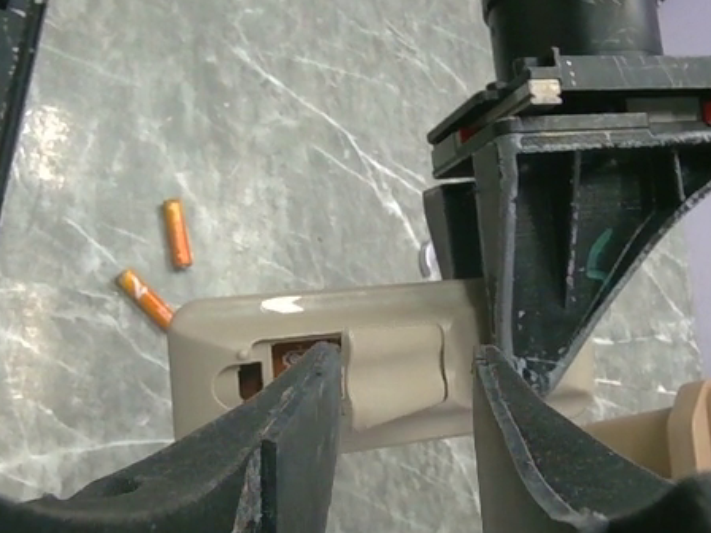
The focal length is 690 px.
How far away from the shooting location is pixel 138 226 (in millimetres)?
431

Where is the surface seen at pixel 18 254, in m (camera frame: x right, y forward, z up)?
(-0.180, 0.391, 0.006)

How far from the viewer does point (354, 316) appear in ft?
0.656

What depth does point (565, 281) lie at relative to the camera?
202mm

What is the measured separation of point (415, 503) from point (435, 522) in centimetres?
2.3

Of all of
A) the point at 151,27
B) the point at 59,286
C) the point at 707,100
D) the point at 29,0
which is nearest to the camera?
the point at 707,100

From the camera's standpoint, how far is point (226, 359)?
0.622 feet

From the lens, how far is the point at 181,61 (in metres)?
0.481

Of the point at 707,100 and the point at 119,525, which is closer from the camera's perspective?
the point at 119,525

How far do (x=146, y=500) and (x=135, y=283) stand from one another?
36.0 cm

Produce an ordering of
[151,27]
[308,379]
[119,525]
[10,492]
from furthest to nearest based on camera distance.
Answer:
1. [151,27]
2. [10,492]
3. [308,379]
4. [119,525]

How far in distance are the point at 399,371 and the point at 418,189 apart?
1.269 feet

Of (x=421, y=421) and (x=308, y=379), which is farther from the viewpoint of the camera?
(x=421, y=421)

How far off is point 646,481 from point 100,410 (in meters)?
0.365

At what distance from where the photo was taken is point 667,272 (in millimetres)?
763

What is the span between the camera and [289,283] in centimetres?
47.9

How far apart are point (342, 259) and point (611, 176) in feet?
1.032

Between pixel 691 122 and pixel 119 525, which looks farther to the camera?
pixel 691 122

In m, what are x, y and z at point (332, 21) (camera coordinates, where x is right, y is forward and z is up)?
(-0.017, 0.570, 0.201)

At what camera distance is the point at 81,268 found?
1.334ft

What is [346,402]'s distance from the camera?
0.195 meters

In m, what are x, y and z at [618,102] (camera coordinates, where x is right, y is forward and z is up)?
(0.081, 0.204, 0.050)

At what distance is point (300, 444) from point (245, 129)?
1.362 feet
